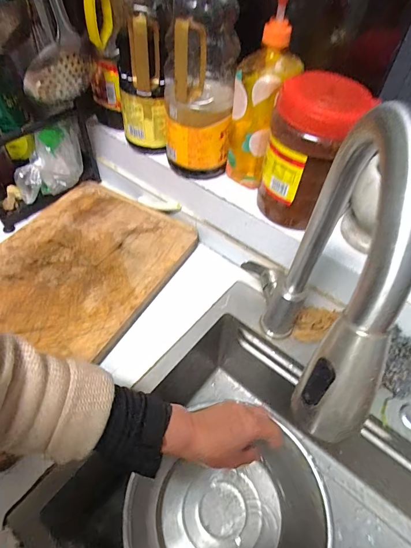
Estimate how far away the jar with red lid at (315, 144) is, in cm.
47.2
